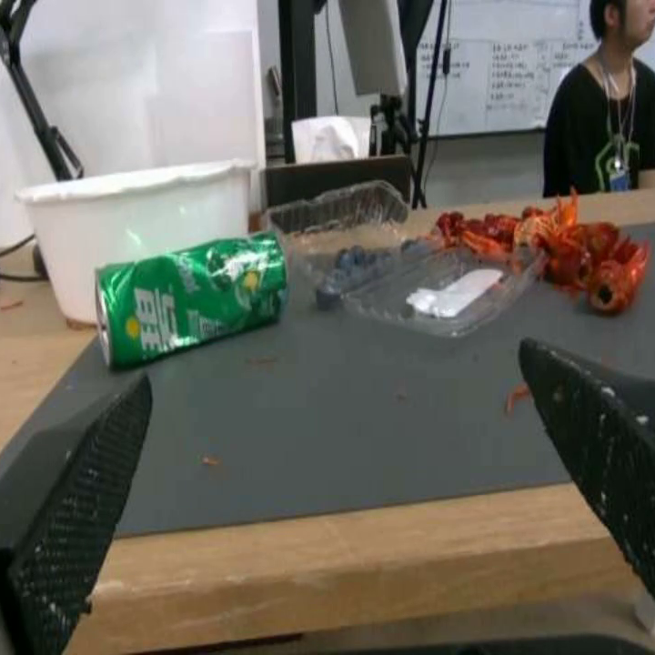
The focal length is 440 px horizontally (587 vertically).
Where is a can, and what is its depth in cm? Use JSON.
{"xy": [166, 303], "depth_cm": 32.6}
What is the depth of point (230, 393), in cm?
28.4
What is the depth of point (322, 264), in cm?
45.4
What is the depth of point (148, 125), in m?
0.75
